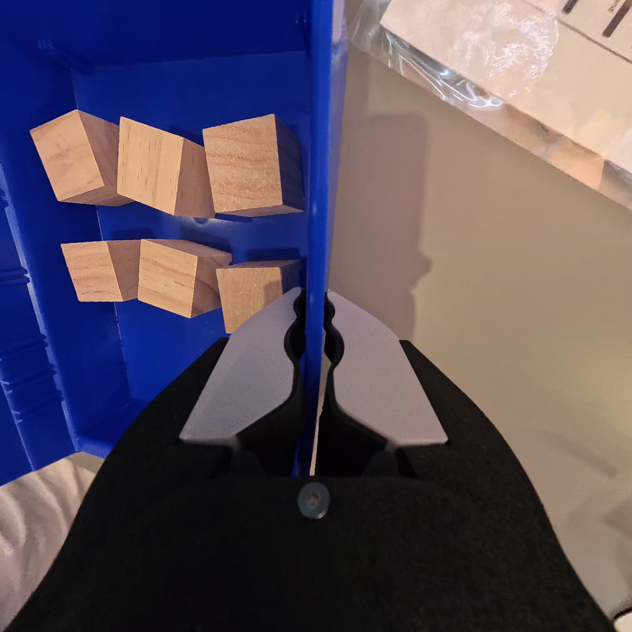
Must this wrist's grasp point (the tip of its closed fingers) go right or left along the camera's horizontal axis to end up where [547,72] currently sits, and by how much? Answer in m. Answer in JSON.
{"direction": "right", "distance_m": 0.140}

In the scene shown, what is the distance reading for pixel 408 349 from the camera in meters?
0.091

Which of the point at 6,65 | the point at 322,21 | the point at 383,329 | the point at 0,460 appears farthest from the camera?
the point at 0,460

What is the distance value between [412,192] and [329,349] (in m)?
0.153

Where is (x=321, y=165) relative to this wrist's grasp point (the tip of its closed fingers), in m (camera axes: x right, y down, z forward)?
(0.002, -0.034, -0.065)

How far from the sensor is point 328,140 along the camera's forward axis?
78 mm

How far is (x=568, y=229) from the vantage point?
18.3cm

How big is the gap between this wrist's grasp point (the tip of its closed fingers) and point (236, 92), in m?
0.125

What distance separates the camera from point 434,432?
0.065m

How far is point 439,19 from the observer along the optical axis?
0.529ft

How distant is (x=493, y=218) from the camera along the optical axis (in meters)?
0.190

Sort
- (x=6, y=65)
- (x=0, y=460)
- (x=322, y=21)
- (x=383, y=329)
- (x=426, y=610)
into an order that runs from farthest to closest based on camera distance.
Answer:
1. (x=0, y=460)
2. (x=6, y=65)
3. (x=383, y=329)
4. (x=322, y=21)
5. (x=426, y=610)

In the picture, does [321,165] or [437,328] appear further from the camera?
[437,328]

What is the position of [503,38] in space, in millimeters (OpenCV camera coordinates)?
(112, -166, 159)

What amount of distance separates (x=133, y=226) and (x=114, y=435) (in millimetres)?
167

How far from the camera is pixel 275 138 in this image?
0.394 feet

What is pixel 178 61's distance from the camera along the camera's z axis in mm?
152

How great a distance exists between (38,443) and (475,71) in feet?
1.241

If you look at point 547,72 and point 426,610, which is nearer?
point 426,610

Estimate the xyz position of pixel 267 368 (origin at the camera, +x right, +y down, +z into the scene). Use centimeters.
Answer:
(-1.5, 1.6, 8.2)

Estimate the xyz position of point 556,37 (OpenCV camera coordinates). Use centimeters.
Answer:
(14.1, -16.3, 15.5)

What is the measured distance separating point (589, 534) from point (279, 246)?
1.433ft

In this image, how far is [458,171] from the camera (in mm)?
186

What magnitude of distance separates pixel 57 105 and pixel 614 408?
17.68 inches

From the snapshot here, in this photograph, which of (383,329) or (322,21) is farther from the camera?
(383,329)

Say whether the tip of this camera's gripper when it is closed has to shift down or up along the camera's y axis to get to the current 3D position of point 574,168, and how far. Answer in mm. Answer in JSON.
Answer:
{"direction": "up", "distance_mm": 86}

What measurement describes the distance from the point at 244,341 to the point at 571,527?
0.418 metres
